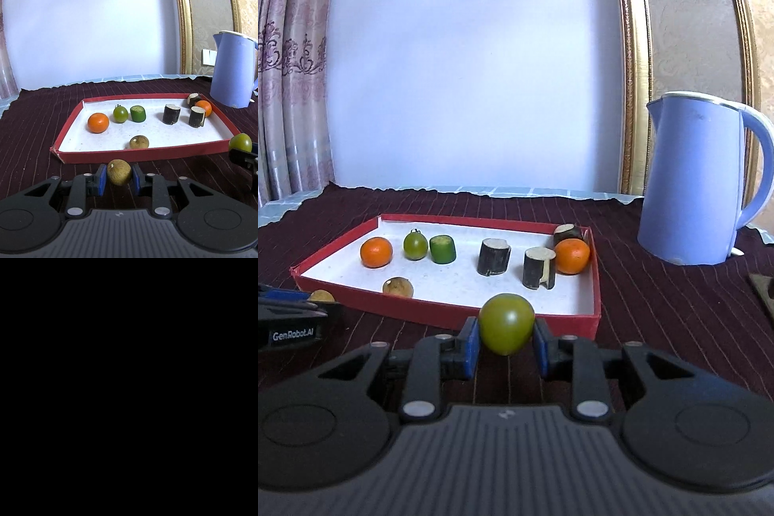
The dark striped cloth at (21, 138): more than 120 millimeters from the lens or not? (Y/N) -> Y
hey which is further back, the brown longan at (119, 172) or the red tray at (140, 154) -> Farther: the red tray
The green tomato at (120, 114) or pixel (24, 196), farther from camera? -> The green tomato at (120, 114) is the more distant one.
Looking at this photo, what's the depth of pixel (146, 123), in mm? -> Its depth is about 309 millimeters.
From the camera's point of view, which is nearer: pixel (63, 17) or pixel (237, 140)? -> The nearer one is pixel (237, 140).
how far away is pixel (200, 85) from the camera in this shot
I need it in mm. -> Its depth is about 510 millimeters.
